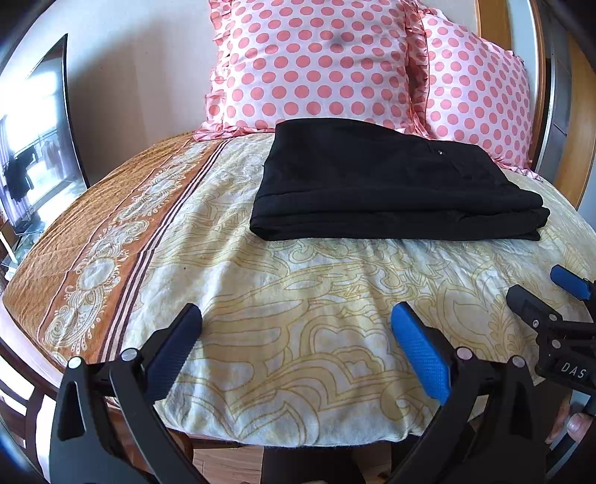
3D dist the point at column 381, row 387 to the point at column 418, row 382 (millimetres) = 19
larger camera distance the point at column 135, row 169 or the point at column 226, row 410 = point at column 135, row 169
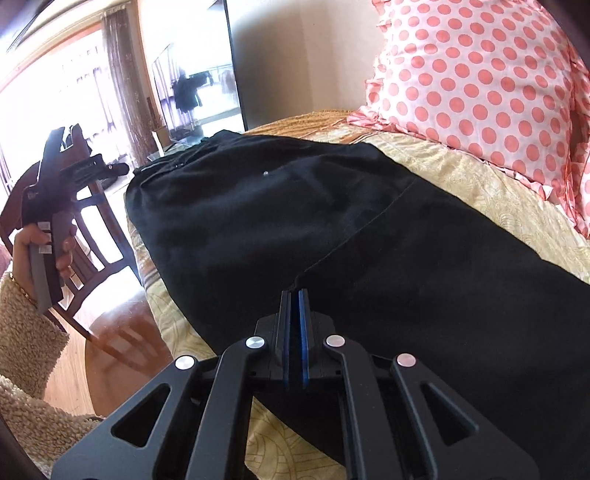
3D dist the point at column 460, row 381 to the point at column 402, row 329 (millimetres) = 49
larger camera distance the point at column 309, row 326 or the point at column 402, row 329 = point at column 402, row 329
